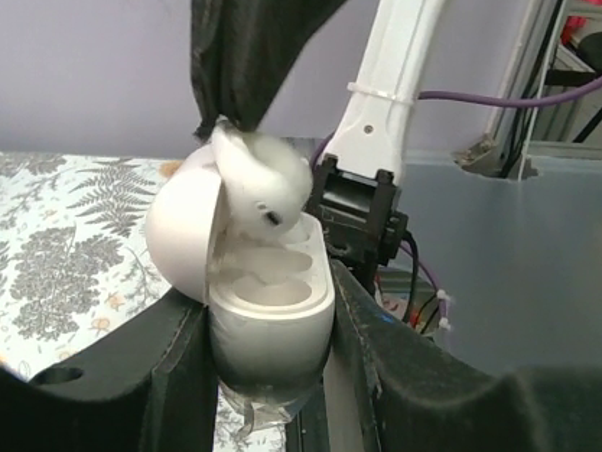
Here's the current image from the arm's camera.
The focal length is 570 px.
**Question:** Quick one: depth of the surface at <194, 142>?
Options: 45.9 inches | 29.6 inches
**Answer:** 29.6 inches

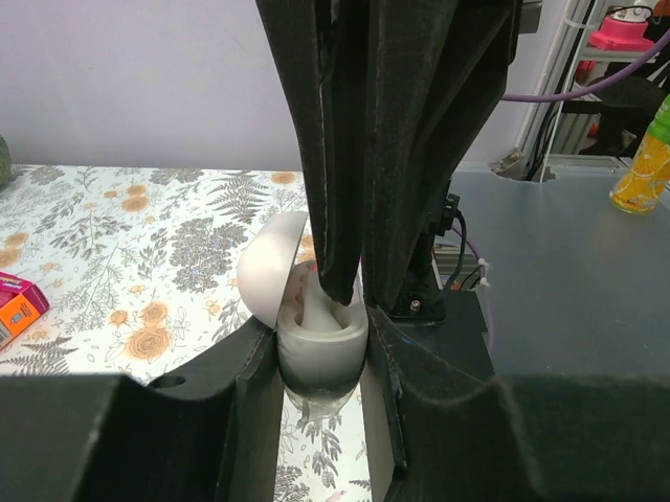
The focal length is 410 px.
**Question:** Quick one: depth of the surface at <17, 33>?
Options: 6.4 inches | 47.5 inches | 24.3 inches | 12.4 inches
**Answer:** 24.3 inches

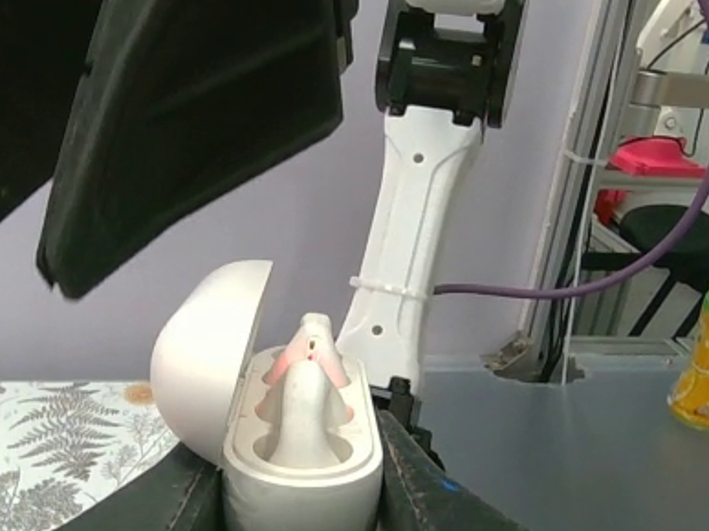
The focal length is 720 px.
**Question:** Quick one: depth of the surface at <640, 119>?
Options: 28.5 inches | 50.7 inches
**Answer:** 28.5 inches

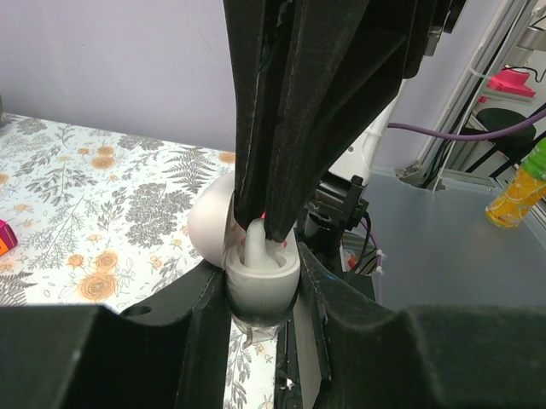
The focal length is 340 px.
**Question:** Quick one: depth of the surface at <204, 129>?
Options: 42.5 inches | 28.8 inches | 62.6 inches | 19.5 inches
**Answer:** 28.8 inches

